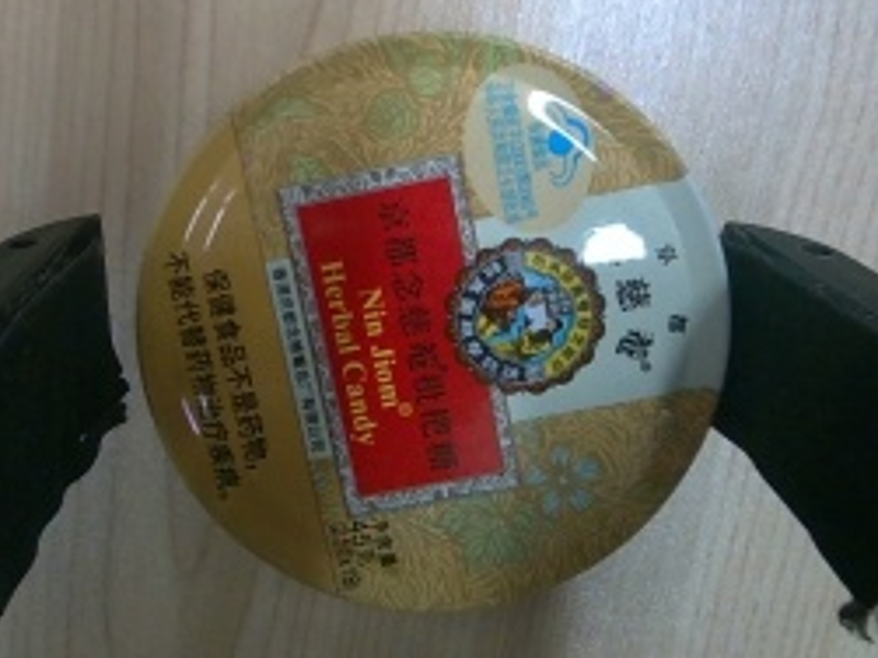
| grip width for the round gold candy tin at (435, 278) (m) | 0.061 |
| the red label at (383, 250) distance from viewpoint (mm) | 88 |
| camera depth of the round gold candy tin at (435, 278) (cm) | 8.8 |
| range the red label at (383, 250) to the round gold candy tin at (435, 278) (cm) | 0.7 |
